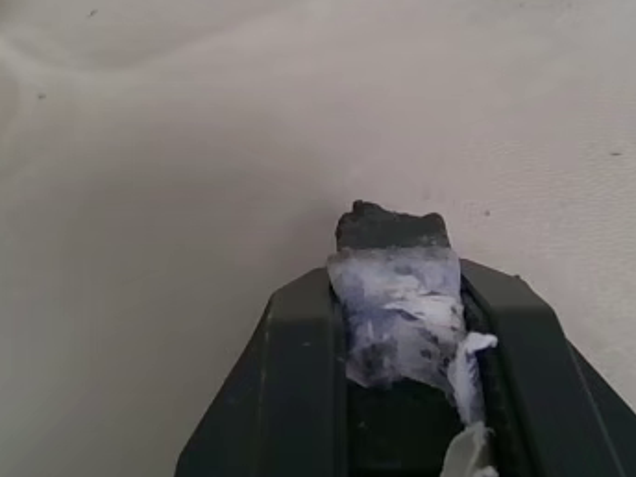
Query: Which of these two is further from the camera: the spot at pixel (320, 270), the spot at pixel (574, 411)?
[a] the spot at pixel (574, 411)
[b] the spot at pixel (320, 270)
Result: b
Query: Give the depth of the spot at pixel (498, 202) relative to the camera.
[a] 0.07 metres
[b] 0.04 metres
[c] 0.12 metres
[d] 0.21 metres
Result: c
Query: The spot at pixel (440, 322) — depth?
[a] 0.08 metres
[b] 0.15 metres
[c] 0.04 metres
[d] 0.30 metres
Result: a
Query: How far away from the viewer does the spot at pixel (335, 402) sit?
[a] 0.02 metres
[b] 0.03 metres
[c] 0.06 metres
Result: c
